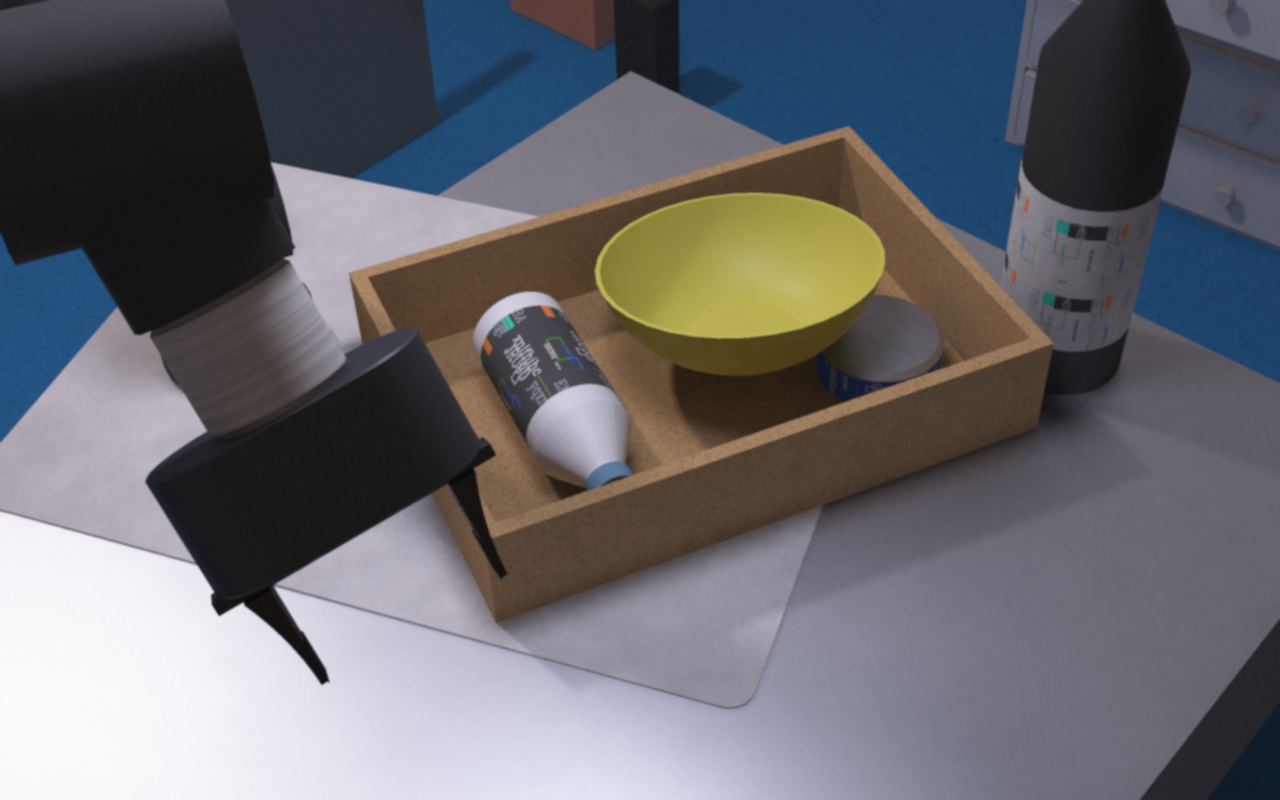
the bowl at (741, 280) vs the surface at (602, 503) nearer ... the surface at (602, 503)
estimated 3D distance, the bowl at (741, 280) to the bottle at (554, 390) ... 19.4 cm
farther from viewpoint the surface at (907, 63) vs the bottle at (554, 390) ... the surface at (907, 63)
